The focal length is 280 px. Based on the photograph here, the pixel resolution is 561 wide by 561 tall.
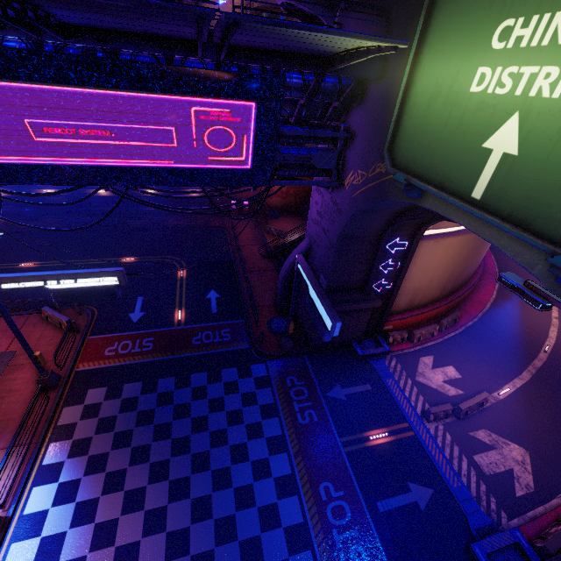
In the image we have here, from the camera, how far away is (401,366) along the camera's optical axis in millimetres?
18891

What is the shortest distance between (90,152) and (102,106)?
181cm

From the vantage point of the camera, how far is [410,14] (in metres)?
8.88

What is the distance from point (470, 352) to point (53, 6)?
2633cm

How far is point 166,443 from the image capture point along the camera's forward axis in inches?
544

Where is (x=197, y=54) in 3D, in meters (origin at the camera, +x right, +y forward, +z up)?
(-2.54, 8.59, 6.91)

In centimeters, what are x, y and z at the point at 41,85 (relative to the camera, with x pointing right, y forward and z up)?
(-716, 841, 584)

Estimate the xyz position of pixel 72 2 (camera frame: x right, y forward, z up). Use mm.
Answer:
(-4186, 5641, 5597)

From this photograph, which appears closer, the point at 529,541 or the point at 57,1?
the point at 57,1

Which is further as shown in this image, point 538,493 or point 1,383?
point 1,383

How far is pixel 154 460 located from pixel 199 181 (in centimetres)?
1296

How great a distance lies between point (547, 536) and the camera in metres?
11.5

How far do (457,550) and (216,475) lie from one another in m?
10.5

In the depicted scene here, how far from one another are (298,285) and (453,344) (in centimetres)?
1247

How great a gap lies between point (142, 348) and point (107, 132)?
13.2 metres

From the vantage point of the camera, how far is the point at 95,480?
12.3 meters

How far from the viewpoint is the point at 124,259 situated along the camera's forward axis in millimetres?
26484

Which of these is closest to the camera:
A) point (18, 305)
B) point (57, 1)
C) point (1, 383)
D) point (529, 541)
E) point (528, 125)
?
point (528, 125)

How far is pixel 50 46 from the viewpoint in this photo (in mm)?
8789

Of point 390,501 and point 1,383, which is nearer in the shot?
point 390,501

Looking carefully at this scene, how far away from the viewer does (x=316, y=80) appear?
1009cm

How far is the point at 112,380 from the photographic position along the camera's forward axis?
53.3ft

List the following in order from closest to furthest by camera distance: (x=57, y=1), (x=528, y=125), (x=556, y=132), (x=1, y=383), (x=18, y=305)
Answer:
(x=556, y=132)
(x=528, y=125)
(x=57, y=1)
(x=1, y=383)
(x=18, y=305)
